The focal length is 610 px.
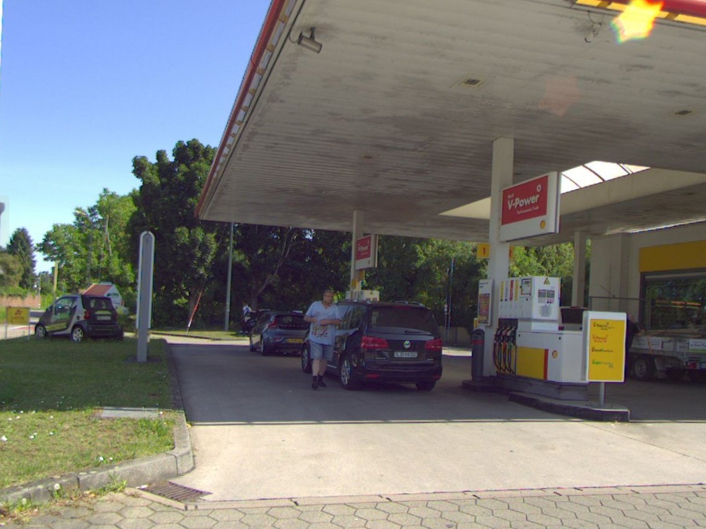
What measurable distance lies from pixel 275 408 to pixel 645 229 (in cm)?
1811

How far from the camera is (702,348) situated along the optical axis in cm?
1491

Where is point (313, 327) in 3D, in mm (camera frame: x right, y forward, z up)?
(-743, 11119, -1113)

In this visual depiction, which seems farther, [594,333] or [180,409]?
[594,333]

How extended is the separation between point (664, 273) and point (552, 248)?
659 inches

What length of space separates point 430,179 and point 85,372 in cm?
1021

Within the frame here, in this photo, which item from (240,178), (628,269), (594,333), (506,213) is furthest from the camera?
(628,269)

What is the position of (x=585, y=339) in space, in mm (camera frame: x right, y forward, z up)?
(3390, 9305, -1072)

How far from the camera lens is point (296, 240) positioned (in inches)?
1570

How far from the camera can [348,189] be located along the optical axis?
721 inches

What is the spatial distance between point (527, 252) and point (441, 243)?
4852 millimetres

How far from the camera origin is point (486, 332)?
12.2 meters

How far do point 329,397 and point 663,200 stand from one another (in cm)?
1352

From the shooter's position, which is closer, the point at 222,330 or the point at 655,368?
the point at 655,368

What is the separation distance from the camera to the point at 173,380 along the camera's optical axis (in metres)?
9.45

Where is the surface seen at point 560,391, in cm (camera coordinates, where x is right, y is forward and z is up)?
(324, 987, -193)

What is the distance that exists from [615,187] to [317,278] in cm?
2341

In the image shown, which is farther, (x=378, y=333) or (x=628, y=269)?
(x=628, y=269)

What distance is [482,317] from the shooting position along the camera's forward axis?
12109 mm

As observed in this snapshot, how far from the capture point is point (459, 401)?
31.8 ft

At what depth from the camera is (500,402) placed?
9817 mm

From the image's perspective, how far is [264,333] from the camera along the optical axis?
722 inches

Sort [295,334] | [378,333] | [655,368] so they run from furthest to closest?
[295,334] → [655,368] → [378,333]
